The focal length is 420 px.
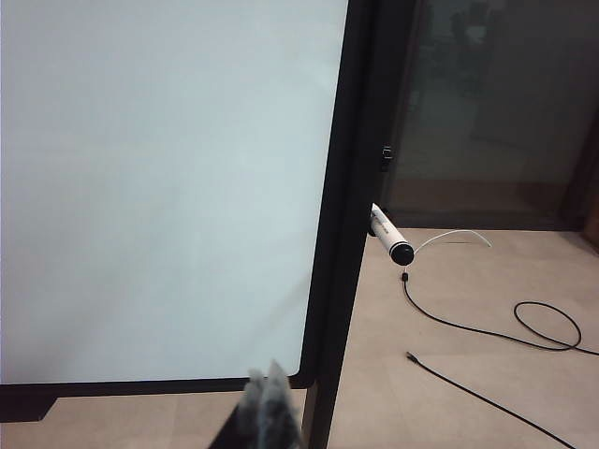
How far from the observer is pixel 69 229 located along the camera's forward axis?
0.998 feet

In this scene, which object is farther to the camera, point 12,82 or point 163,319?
point 163,319

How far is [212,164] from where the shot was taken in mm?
295

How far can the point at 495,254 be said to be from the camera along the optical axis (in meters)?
2.107

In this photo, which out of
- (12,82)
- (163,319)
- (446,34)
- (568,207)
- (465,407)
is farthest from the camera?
(568,207)

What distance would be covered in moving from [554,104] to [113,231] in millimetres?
2311

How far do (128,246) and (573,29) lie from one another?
2276 millimetres

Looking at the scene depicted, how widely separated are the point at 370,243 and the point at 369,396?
945 millimetres

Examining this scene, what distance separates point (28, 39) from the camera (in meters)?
0.248

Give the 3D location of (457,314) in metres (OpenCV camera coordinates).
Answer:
(0.579, 0.349, 1.625)

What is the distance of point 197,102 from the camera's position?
0.901 feet

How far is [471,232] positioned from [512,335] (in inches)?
34.04

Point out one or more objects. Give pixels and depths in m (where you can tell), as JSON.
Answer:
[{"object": "pen", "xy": [388, 233], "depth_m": 0.294}, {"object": "white cable", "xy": [460, 231]}, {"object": "thin black cable", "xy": [486, 332]}]

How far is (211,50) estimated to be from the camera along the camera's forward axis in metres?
0.262

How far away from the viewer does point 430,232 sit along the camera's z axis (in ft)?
7.406

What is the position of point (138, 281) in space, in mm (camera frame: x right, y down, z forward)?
(-128, 45, 330)

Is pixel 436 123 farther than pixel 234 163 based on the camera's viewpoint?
Yes

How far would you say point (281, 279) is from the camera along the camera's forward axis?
347 mm
